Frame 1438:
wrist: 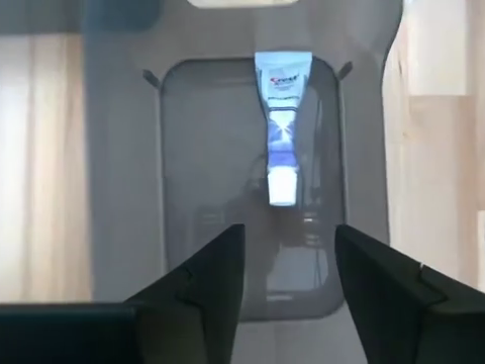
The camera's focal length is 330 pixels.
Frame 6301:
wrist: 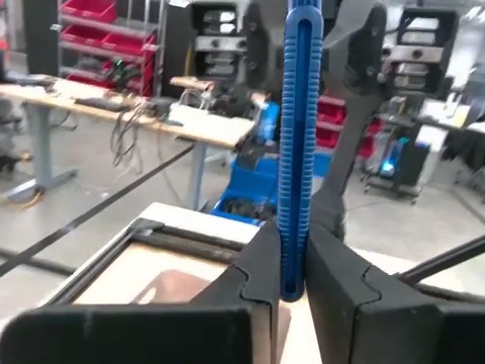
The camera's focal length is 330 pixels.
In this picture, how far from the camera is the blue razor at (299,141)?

~3.5 inches

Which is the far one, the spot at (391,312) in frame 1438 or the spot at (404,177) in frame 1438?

the spot at (404,177) in frame 1438

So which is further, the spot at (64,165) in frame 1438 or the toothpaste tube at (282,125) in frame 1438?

the spot at (64,165) in frame 1438

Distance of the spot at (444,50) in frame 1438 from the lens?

~8.4 inches

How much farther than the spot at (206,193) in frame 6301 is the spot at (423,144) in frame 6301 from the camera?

~25.8 inches

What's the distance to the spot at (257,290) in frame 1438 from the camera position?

~8.1 inches

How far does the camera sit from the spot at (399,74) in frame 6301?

~9.0 inches

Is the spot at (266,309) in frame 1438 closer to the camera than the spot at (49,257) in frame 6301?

yes

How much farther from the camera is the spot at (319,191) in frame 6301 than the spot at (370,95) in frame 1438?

15.0 inches

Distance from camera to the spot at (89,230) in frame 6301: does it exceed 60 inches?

yes

